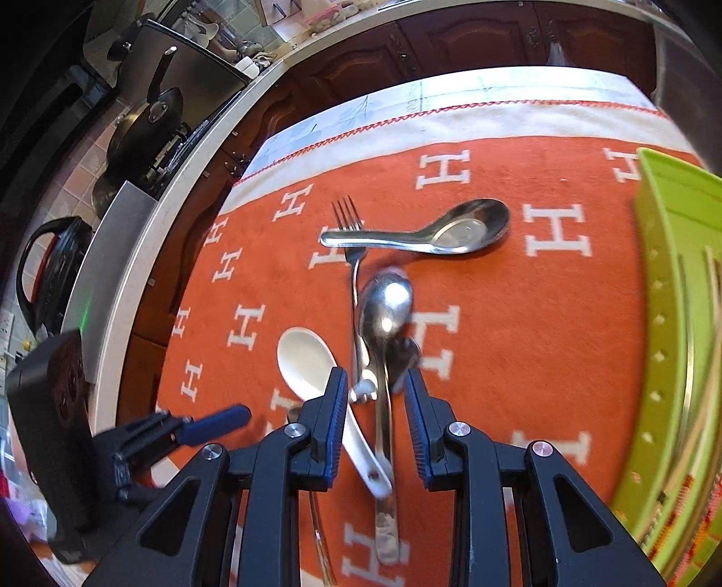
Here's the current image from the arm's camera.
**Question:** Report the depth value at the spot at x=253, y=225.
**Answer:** ~318 mm

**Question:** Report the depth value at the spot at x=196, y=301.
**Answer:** ~325 mm

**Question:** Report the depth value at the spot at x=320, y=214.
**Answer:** ~259 mm

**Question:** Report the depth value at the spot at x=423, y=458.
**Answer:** ~73 mm

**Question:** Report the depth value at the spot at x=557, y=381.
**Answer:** ~122 mm

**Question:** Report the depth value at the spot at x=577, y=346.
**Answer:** ~122 mm

